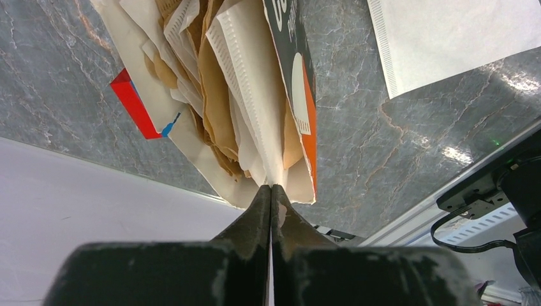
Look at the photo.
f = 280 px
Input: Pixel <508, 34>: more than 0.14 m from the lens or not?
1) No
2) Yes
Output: 2
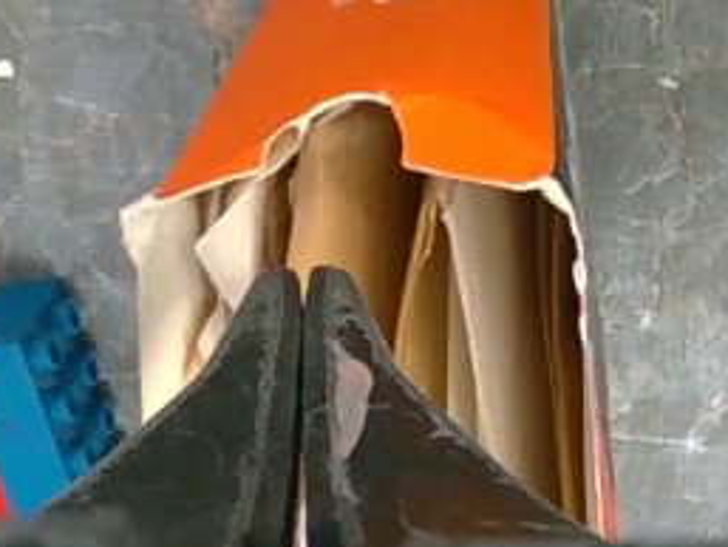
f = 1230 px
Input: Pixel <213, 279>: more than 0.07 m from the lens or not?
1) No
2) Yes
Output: 2
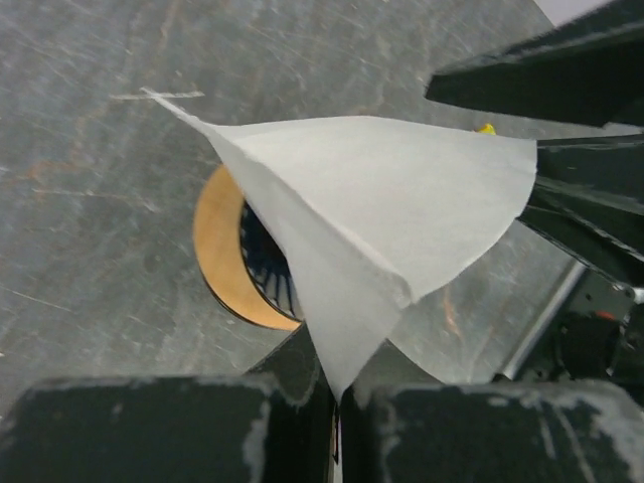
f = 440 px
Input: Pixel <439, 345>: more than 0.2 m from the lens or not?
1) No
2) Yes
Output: 2
